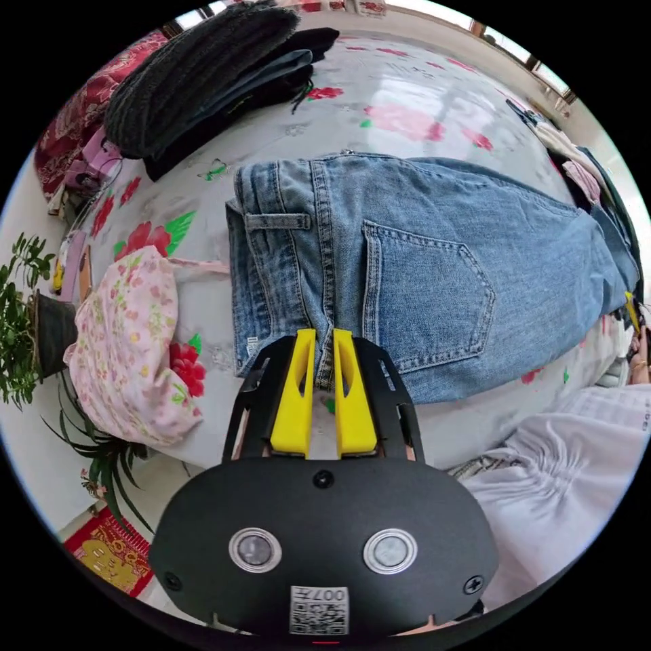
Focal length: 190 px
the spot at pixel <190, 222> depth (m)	0.194
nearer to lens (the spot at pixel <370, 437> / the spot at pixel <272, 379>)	spot at pixel <370, 437>
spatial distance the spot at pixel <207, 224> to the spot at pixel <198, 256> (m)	0.046
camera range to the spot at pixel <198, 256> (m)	0.191
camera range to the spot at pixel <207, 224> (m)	0.194
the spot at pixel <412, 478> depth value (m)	0.045
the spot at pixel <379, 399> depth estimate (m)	0.078
